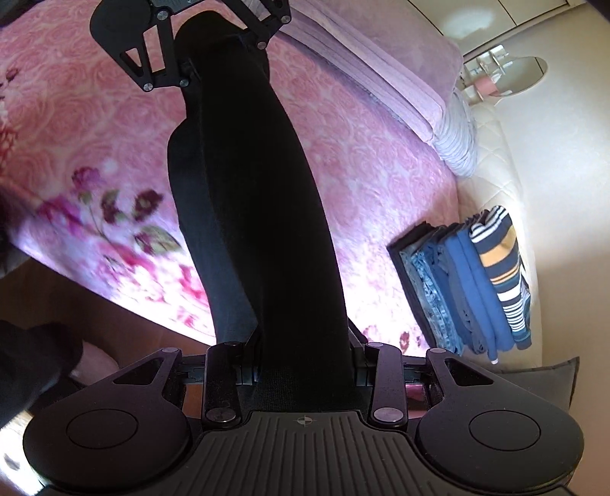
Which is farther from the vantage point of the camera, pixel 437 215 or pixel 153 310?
pixel 437 215

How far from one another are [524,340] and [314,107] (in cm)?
82.8

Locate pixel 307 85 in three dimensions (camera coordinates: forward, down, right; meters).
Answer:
(0.741, -0.529, 0.010)

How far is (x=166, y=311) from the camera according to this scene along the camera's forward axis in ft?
1.470

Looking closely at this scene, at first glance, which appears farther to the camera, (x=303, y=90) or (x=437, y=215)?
(x=437, y=215)

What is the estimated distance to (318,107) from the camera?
29.11 inches

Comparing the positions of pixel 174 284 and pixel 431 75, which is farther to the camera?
pixel 431 75

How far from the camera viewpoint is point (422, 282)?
2.305 feet

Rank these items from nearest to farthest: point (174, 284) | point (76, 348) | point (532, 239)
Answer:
1. point (174, 284)
2. point (76, 348)
3. point (532, 239)

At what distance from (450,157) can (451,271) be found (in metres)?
0.650

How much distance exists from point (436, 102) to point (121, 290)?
3.372 ft

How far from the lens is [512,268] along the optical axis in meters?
0.530

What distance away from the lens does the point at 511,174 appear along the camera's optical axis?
0.993m

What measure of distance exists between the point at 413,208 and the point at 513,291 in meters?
0.435

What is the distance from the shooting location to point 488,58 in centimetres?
137.4

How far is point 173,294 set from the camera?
1.422ft

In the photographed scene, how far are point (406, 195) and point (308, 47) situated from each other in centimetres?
62.8

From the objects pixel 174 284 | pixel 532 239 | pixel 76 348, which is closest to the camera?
pixel 174 284

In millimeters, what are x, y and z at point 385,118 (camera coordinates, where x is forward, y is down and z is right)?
(937, -535, 299)

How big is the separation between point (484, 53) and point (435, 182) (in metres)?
1.539

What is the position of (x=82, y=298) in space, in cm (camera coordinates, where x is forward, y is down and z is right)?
(68.6, 11.0, -68.6)

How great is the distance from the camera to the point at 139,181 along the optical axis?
408 mm

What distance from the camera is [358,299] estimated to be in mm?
633
